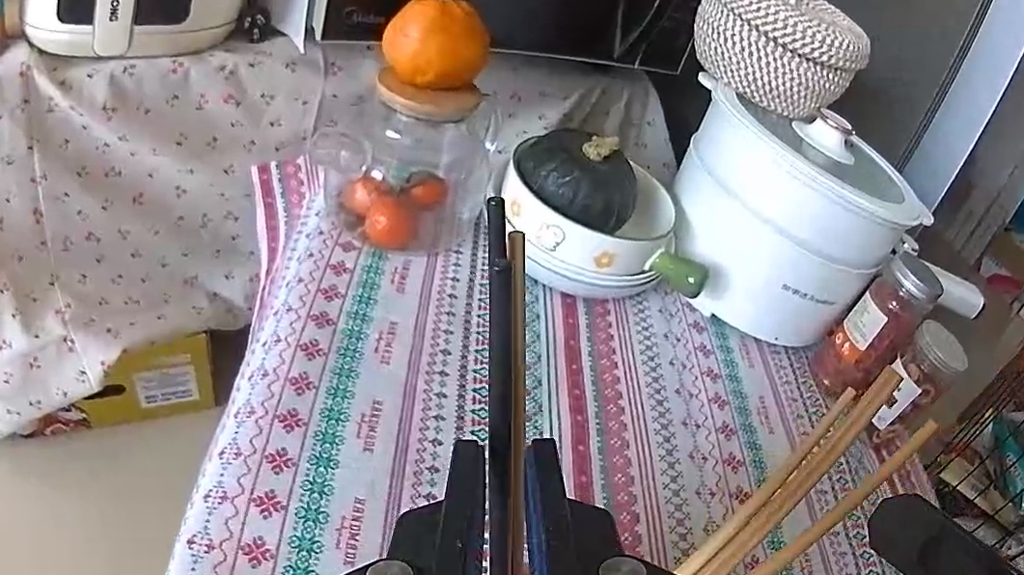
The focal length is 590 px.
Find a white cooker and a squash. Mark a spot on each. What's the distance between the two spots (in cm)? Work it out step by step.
White cooker: pixel (793, 215), depth: about 43.4 cm
Squash: pixel (579, 171), depth: about 45.2 cm
Offset across the image: about 17.7 cm
Depth offset = 45.2 - 43.4 = 1.8 cm
Straight-line distance = sqrt(offset across the image^2 + depth offset^2) = sqrt(17.7^2 + 1.8^2) = 17.8 cm
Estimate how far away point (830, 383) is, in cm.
50.0
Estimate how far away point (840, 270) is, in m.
0.449
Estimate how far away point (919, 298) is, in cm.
41.7
